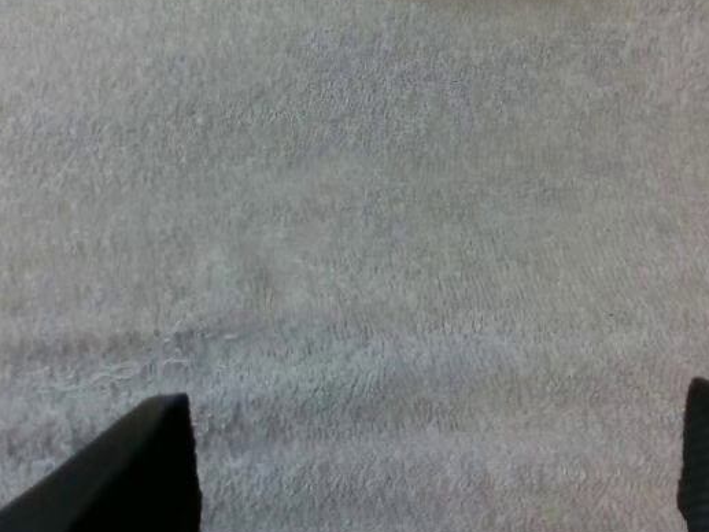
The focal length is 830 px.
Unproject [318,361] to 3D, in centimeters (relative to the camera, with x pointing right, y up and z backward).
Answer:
(-1.3, -3.5, -31.0)

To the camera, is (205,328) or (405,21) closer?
(205,328)

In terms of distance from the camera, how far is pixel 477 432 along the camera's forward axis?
0.919 ft

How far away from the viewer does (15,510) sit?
0.079m

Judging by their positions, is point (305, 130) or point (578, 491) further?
point (305, 130)

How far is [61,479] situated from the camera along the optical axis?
0.085 metres

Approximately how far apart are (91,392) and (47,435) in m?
0.022

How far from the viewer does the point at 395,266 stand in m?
0.323

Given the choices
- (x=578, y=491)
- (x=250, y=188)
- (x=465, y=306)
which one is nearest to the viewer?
(x=578, y=491)

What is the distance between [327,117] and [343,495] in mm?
171

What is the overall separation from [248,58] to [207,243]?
4.25 inches

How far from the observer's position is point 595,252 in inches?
11.92

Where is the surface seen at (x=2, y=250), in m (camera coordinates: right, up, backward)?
(-0.156, 0.007, -0.382)

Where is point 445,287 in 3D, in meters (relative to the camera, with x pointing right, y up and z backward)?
(0.034, -0.008, -0.312)

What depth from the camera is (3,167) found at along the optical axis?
1.352 ft

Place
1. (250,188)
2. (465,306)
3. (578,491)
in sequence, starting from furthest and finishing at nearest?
(250,188) → (465,306) → (578,491)

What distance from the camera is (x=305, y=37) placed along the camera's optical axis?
40.7 cm

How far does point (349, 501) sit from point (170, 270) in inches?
5.03

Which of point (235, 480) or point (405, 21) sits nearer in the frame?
point (235, 480)

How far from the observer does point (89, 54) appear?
443 millimetres

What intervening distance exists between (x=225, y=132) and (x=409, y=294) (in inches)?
5.06

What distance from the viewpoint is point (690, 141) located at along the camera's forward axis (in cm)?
31.6

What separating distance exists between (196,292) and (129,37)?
0.564ft
